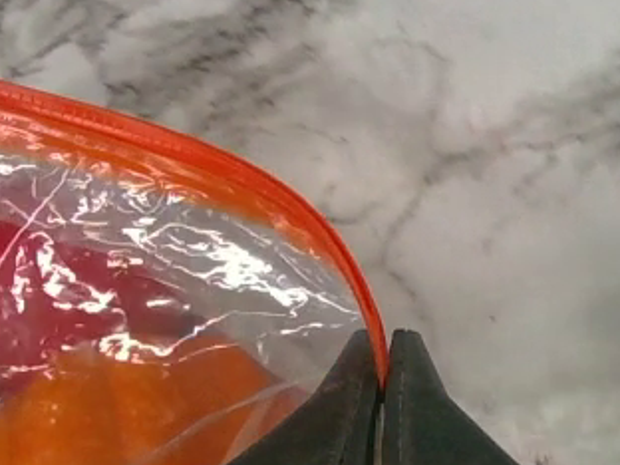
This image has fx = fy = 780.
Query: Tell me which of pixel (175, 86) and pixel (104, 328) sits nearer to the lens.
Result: pixel (104, 328)
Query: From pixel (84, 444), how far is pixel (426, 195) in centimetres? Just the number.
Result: 11.3
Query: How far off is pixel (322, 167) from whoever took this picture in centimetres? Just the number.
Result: 24.8
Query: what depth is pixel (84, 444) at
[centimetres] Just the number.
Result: 18.9
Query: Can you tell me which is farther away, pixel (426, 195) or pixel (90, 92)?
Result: pixel (90, 92)
